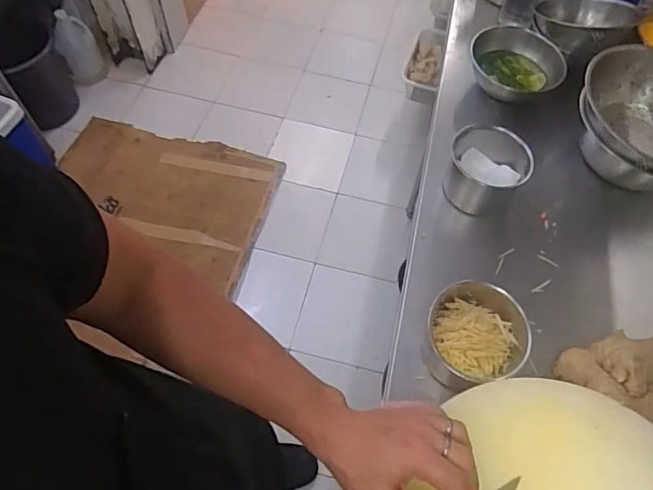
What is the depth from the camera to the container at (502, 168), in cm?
74.3
